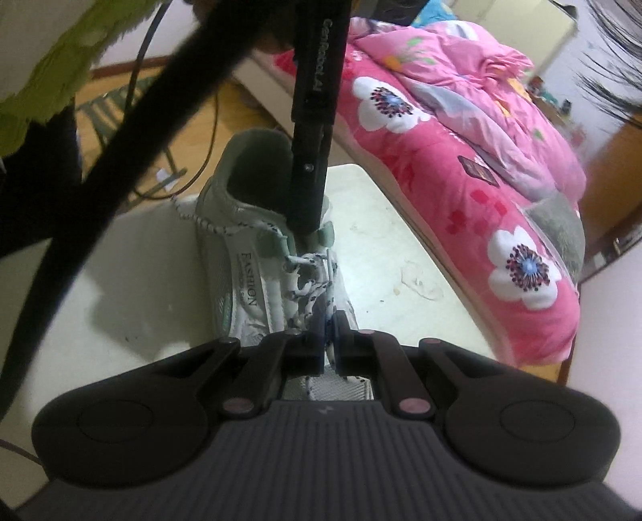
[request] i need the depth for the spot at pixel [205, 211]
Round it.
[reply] Depth: 8 in.
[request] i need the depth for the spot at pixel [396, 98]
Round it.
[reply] Depth: 31 in.
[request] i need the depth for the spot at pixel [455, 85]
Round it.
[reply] Depth: 34 in.
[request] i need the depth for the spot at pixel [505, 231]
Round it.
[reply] Depth: 27 in.
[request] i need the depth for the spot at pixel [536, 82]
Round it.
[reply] Depth: 80 in.
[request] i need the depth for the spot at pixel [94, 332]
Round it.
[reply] Depth: 7 in.
